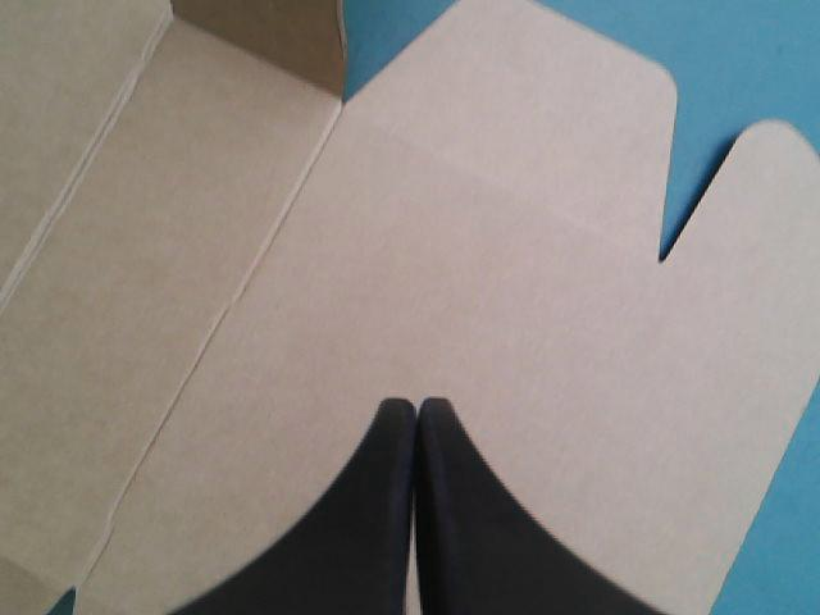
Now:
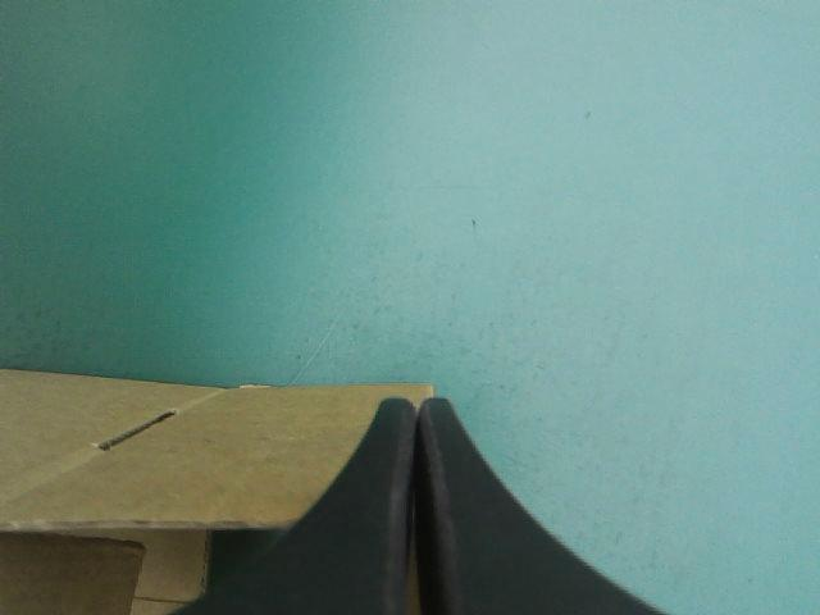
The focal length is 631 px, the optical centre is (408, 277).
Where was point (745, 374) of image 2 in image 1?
out of view
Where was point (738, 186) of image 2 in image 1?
out of view
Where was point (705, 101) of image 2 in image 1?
out of view
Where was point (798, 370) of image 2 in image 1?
out of view
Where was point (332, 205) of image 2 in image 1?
out of view
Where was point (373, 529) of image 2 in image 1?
on the gripper
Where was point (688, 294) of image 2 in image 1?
out of view
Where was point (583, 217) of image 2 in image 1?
out of view
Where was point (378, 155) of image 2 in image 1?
out of view
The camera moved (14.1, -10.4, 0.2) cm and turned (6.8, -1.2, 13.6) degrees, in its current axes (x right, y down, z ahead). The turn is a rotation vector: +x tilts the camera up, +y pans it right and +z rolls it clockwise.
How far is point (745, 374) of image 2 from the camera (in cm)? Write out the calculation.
Match in image 1: out of view, so can't triangulate
Estimated depth ≈ 32.9 cm
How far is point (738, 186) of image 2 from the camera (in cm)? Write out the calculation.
Match in image 1: out of view, so can't triangulate
Estimated depth ≈ 34.7 cm
